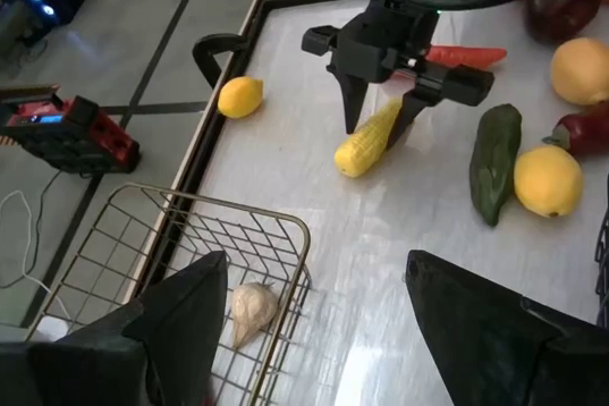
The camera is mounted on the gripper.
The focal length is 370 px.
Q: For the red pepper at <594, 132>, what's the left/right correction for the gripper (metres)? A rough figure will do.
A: 0.27m right
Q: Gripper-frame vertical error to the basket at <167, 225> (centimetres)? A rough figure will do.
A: 14cm down
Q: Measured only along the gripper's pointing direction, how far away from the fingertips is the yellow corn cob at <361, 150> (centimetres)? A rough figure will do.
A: 30cm
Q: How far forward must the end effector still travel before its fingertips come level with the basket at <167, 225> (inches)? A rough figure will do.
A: 14in
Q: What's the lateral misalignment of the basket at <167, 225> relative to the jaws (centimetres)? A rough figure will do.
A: 16cm left
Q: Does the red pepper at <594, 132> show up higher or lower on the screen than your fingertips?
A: higher
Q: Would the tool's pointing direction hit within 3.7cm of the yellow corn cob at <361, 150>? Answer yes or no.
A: no
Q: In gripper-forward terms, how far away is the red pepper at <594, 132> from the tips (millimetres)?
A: 239mm
